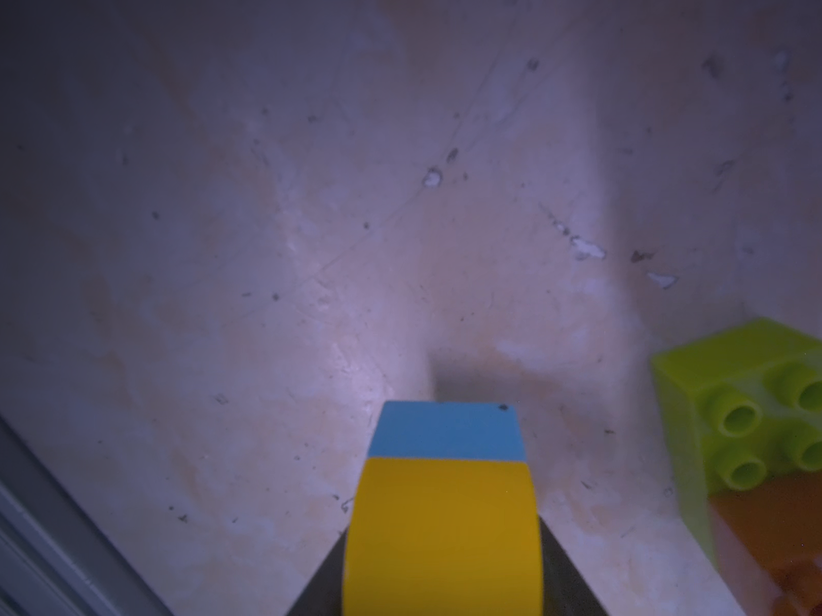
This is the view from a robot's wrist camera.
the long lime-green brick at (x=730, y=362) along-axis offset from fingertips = 0.4 inches
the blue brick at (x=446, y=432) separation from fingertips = 1.2 inches
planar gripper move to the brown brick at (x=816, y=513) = 3.4 inches to the right and 0.5 inches up
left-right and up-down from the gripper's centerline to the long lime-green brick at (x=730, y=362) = 2.7 inches to the right and 1.6 inches up
